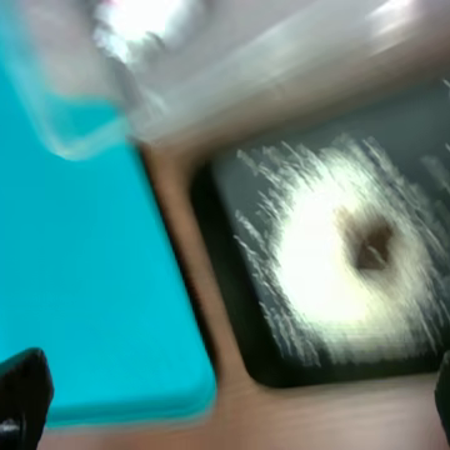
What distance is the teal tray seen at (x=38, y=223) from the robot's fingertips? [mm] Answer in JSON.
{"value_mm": 363}

